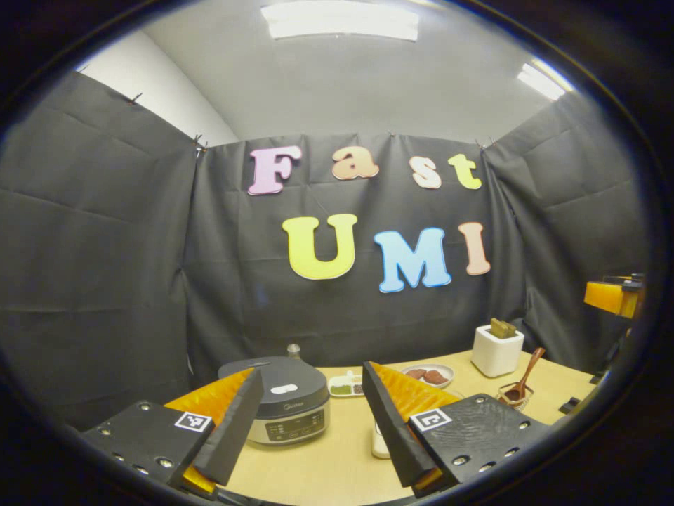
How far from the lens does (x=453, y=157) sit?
1.182m

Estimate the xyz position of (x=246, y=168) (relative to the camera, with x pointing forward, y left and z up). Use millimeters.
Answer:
(1149, 520, 568)

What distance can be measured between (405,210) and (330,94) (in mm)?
2071

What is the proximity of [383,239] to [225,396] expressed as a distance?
102.0cm

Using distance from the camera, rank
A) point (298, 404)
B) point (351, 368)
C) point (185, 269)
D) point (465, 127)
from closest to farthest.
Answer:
point (298, 404) → point (351, 368) → point (185, 269) → point (465, 127)

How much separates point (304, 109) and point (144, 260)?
263.6 centimetres

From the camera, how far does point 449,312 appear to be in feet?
3.267

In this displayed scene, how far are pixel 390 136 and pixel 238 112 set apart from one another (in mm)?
2488

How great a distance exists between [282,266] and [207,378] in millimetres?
845

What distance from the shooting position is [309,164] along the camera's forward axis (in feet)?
3.833

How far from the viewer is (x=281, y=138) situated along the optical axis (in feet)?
4.008

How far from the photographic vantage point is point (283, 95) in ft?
6.753

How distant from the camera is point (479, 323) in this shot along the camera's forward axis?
98.3 centimetres

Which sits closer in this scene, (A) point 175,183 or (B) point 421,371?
(B) point 421,371

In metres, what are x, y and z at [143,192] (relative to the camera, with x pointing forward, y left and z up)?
(0.710, 0.879, 0.327)

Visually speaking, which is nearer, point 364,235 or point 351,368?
point 351,368

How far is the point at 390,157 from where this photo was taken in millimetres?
1173

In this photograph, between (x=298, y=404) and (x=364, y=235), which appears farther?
(x=364, y=235)

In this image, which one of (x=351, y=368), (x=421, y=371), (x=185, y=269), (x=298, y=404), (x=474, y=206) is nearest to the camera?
(x=298, y=404)

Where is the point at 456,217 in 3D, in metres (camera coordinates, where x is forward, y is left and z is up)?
(1.095, -0.657, 0.218)

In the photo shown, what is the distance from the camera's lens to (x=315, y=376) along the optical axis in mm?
475

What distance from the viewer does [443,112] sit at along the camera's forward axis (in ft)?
6.123

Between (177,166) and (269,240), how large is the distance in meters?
0.760
